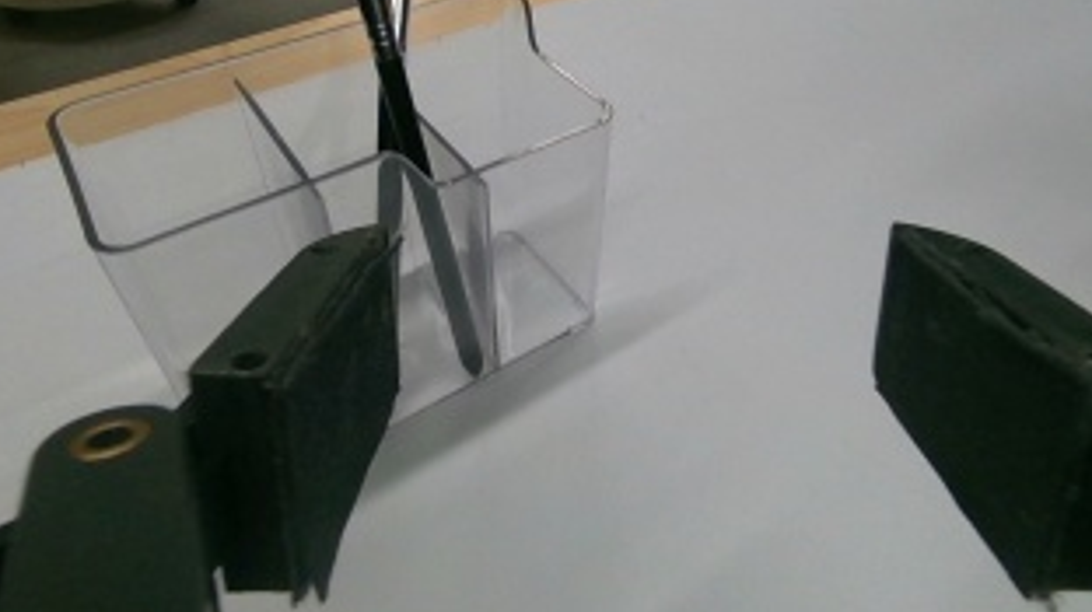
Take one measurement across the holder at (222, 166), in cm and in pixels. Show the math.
Physical span ~ 12.3 cm
Edges: (119, 296), (606, 154)
Span in pixels = sqrt((606 - 119)**2 + (296 - 154)**2) = 507 px
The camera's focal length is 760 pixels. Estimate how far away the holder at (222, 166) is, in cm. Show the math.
Distance from the camera = focal length * physical span / span in pixels = 760 * 12.3 / 507 = 18.4 cm
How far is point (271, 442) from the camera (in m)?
0.064
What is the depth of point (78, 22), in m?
1.642
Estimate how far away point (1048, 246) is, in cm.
29.9
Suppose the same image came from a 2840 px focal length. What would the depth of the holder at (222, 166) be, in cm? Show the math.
Distance from the camera = focal length * physical span / span in pixels = 2840 * 12.3 / 507 = 68.9 cm
